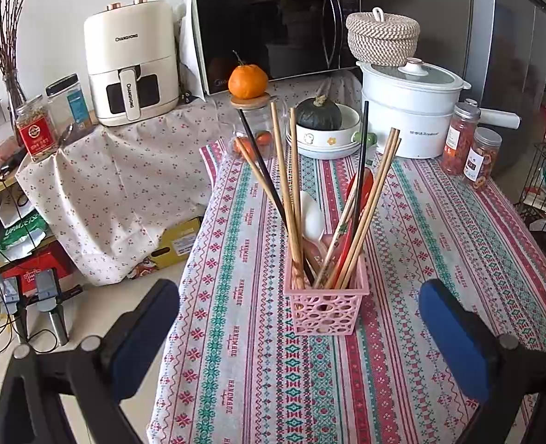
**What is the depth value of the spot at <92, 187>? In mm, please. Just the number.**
614

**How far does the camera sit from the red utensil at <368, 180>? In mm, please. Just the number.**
263

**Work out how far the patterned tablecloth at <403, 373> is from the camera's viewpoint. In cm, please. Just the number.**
25.8

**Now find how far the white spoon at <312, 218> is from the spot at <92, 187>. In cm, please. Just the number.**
60.8

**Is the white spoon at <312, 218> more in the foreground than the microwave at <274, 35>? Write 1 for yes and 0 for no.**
1

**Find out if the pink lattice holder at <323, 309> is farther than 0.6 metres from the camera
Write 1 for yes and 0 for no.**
0

